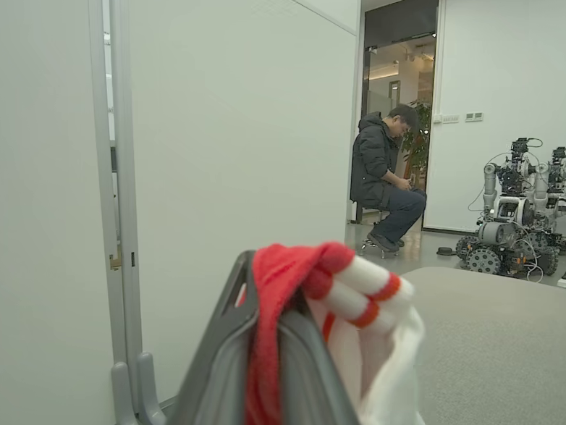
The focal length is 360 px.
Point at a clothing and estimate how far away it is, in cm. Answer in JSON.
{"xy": [375, 152], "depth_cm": 257.4}
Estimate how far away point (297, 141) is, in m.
1.228
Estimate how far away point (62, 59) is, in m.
0.681
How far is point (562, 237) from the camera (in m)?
2.794
